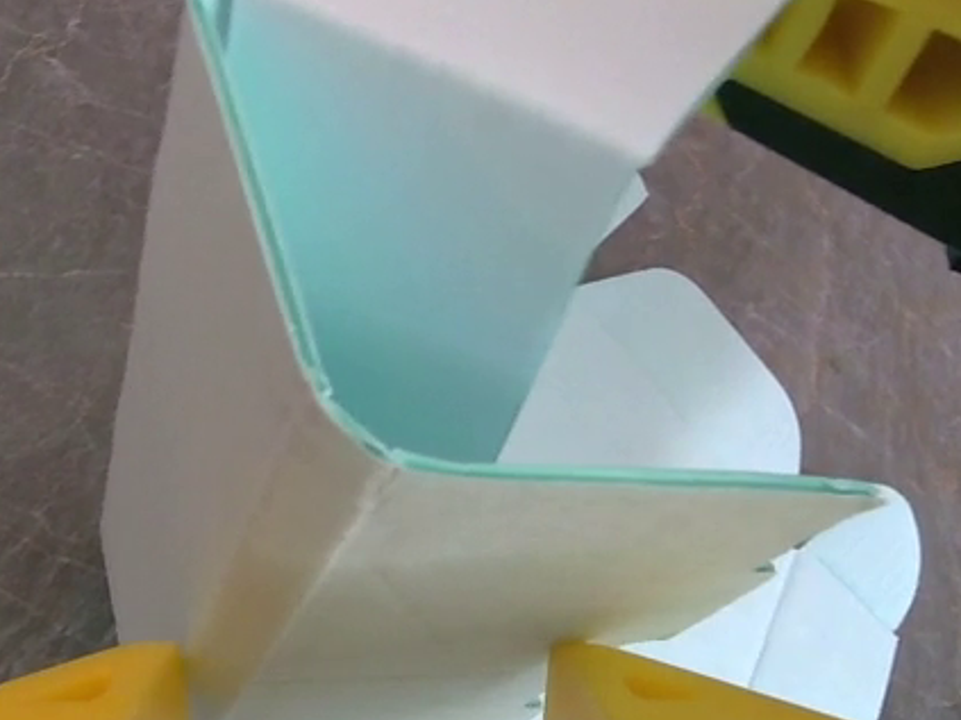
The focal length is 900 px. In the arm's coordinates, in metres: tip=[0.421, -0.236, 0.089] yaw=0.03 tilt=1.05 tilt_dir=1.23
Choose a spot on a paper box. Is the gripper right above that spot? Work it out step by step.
Paper box: at (412, 260)
Where the gripper would land: (365, 682)
Gap right in the image ≈ -0.016 m, after correcting for the viewing angle (in raw pixels, the point is right of the landing spot)
Gap up in the image ≈ 0.027 m
Image right, in the arm's axes = (cos(yaw), sin(yaw)) = (cos(0.03), sin(0.03)) = (1.000, 0.030)
Image up, in the arm's axes = (-sin(yaw), cos(yaw)) = (-0.030, 1.000)
Move = gap right · image right + gap up · image up = -0.016 · (1.000, 0.030) + 0.027 · (-0.030, 1.000) = (-0.017, 0.027) m
Target = tip + move = (0.421, -0.236) + (-0.017, 0.027) = (0.404, -0.209) m
Distance to move = √((-0.017)² + 0.027²) = 0.032 m
Lined up (within 0.02 m)? 0.032 ≥ 0.02, so no
